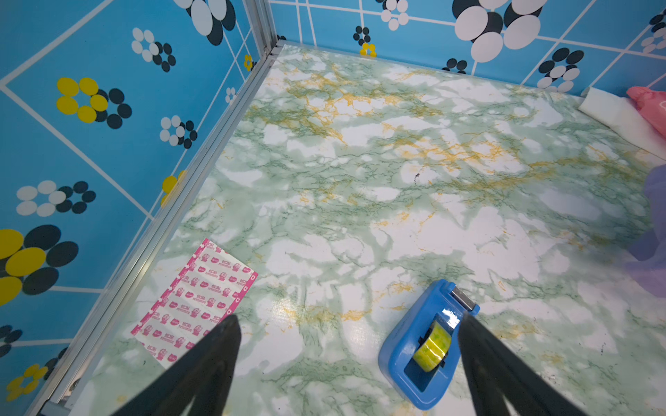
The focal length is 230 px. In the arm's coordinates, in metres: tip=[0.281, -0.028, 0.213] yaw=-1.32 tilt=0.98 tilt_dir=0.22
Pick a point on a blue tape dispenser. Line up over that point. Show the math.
Blue tape dispenser: pixel (428, 342)
Going straight down, the gripper lands at: (336, 333)
Error right in the image ≈ 0.087 m
Error up in the image ≈ -0.009 m
Image right, in the arm's axes = (cos(yaw), sin(yaw)) = (cos(-1.32), sin(-1.32)) = (0.248, -0.969)
Image up, in the arm's axes = (-sin(yaw), cos(yaw)) = (0.969, 0.248)
Move = error right * image right + error up * image up = 0.087 * (0.248, -0.969) + (-0.009) * (0.969, 0.248) = (0.013, -0.087) m
Target = tip + move = (0.281, -0.028) + (0.013, -0.087) = (0.294, -0.115) m
Length of the move = sqrt(0.013^2 + (-0.087)^2) = 0.088 m
Lined up before moving (within 0.02 m)? 0.088 >= 0.02, so no
